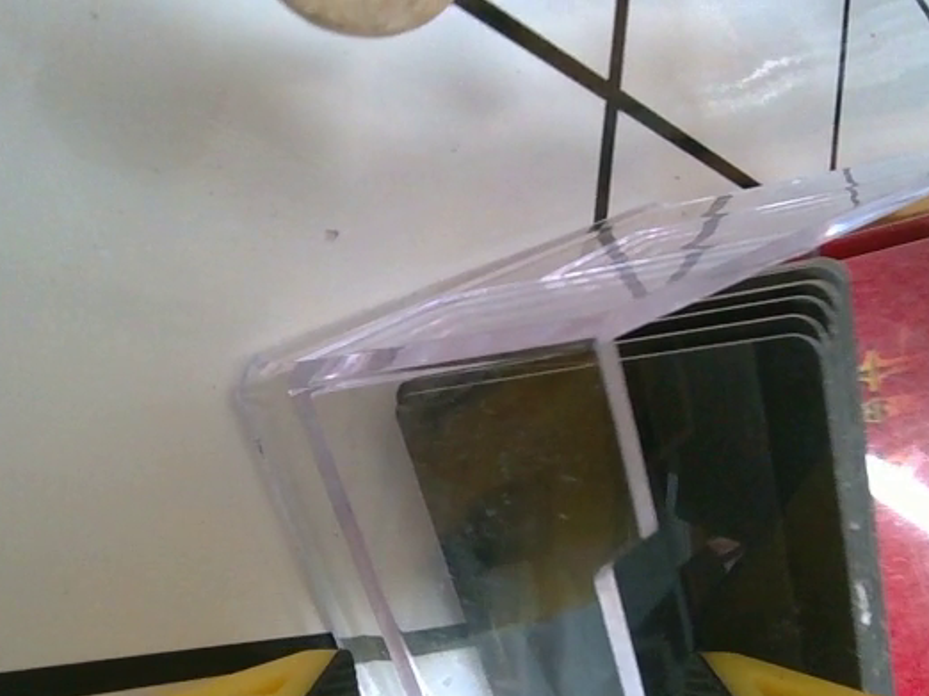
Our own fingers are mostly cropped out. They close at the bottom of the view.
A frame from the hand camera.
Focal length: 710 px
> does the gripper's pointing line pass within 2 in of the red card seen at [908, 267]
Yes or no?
No.
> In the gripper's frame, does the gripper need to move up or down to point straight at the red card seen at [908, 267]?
Up.
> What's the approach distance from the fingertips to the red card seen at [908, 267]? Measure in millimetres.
27 mm.
